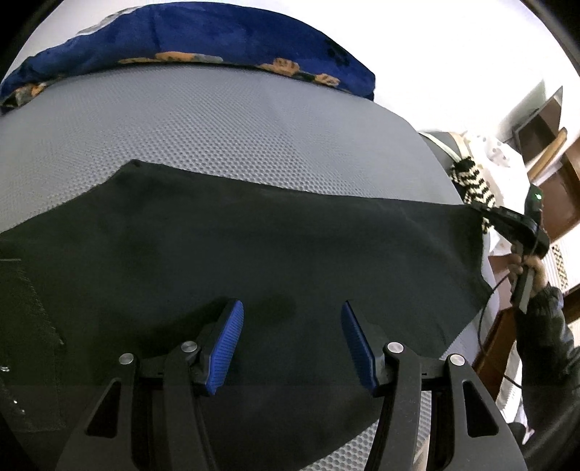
What's the depth to the grey dimpled mattress @ x=218, y=120? [millimeters] Digits only. Answer: 203
I'm trying to tell which is farther from the camera, the pants @ x=254, y=254 or the spot at pixel x=297, y=135. Answer: spot at pixel x=297, y=135
Tell me how far into the scene the spot at pixel x=223, y=217 sits, measured from the camera. [millimeters] Digits only. Answer: 151
How far from the spot at pixel x=297, y=135 is the pants @ x=254, y=254? [millimeters] Digits only. Answer: 166
Between the spot at pixel x=295, y=359 and the spot at pixel x=378, y=98, what's closest to the camera? Answer: spot at pixel x=295, y=359
Where along the depth axis is the spot at pixel x=244, y=262, counting from the camera? [millimeters] Digits only. Answer: 144
So which is further, the spot at pixel x=307, y=54 or the spot at pixel x=343, y=294? Answer: spot at pixel x=307, y=54
